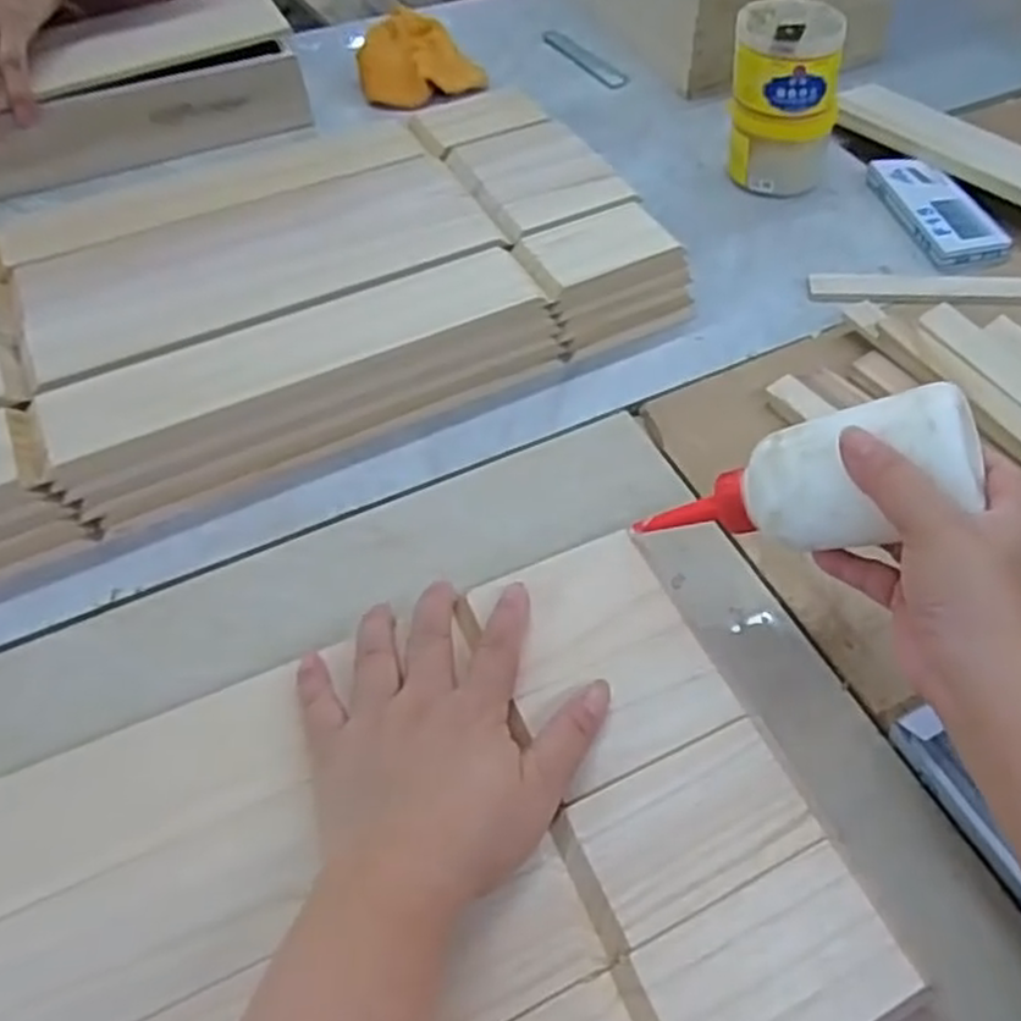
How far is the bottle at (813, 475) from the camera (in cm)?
39.6
